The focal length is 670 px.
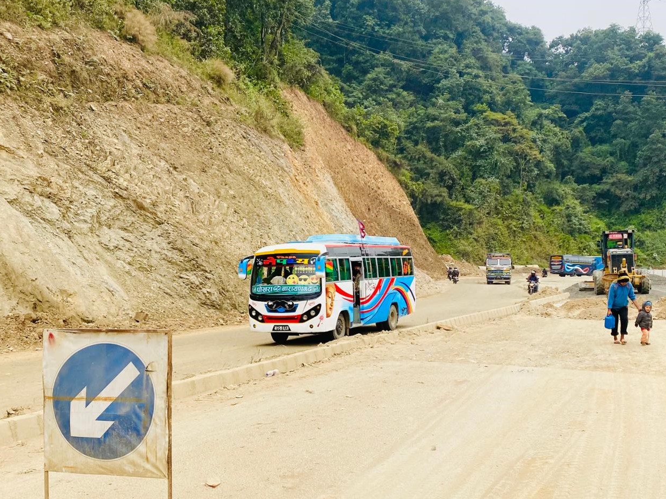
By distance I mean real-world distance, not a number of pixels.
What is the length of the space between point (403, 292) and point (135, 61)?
15124 millimetres

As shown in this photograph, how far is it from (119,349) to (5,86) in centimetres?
1991

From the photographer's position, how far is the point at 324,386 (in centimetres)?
1131

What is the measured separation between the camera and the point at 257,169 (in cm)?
3114

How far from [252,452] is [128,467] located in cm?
252

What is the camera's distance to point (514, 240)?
2764 inches

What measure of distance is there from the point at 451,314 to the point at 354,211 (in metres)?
19.4

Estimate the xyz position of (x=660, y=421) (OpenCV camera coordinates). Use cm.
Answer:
(409, 215, 828)

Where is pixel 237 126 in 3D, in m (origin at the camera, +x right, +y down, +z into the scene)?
(-4.51, -5.83, 31.96)

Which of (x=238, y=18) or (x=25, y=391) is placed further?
(x=238, y=18)

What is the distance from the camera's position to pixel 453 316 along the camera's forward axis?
25089 millimetres

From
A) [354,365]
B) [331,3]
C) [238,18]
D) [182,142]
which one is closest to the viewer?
[354,365]

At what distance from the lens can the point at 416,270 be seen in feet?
156

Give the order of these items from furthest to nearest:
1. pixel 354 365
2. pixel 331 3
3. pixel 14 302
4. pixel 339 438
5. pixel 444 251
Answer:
pixel 331 3
pixel 444 251
pixel 14 302
pixel 354 365
pixel 339 438

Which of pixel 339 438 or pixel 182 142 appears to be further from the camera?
pixel 182 142

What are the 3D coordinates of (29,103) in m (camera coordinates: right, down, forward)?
(-9.83, -4.76, 22.30)

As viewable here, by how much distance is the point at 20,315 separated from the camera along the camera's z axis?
17.1 m

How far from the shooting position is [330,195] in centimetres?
4038

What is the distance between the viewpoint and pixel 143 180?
80.2 ft

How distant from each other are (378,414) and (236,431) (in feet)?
6.32

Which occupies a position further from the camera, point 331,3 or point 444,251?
point 331,3

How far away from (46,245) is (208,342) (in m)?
5.39

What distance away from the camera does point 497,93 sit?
257 feet
